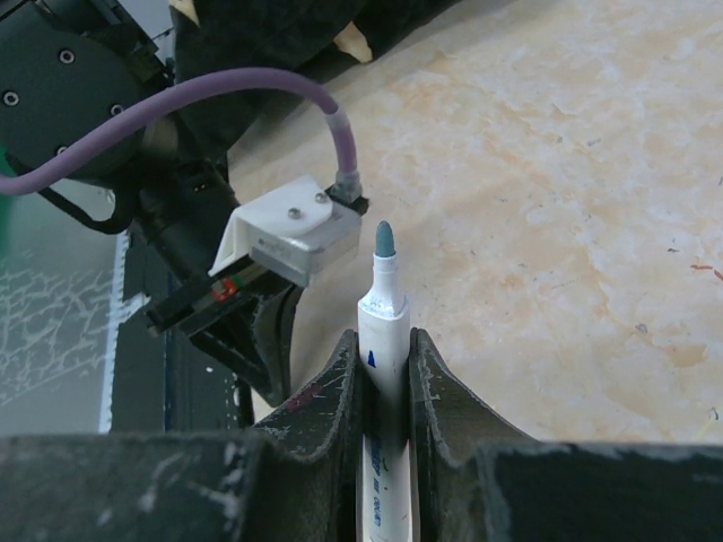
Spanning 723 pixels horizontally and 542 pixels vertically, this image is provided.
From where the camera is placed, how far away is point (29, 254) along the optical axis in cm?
58.5

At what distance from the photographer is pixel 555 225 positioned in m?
0.336

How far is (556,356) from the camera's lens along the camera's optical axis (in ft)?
0.954

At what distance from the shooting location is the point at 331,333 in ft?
1.212

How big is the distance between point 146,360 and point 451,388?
0.387m

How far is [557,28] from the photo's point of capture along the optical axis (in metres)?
0.433

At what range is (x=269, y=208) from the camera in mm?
229

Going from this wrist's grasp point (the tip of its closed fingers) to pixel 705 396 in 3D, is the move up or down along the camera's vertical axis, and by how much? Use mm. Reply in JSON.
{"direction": "down", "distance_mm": 47}

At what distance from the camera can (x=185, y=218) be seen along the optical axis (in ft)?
0.922

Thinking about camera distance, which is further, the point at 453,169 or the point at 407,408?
the point at 453,169

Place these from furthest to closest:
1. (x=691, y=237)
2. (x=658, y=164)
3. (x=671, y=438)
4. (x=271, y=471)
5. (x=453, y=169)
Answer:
1. (x=453, y=169)
2. (x=658, y=164)
3. (x=691, y=237)
4. (x=671, y=438)
5. (x=271, y=471)

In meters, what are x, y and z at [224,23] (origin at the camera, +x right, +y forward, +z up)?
(-0.121, 0.444, 0.220)

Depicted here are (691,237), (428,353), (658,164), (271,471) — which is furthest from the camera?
(658,164)

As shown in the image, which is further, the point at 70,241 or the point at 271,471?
the point at 70,241

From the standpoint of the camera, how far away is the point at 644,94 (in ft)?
1.176

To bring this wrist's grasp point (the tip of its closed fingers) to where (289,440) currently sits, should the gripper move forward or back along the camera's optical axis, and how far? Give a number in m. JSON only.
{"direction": "back", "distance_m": 0.077}

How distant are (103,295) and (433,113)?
0.360 meters

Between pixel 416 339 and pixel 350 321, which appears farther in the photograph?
pixel 350 321

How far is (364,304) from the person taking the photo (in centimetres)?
11.3

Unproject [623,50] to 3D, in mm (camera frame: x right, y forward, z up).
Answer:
(219, 389, 185)

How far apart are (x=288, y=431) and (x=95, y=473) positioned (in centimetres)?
4.3

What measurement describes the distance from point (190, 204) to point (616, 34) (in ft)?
1.229

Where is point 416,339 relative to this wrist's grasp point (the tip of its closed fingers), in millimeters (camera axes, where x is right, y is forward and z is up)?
(6, -17, 3)

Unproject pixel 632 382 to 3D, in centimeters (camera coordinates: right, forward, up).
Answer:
(15.5, 26.6, -6.4)

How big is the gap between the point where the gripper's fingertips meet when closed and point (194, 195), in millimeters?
181

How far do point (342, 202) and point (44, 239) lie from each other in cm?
49.9
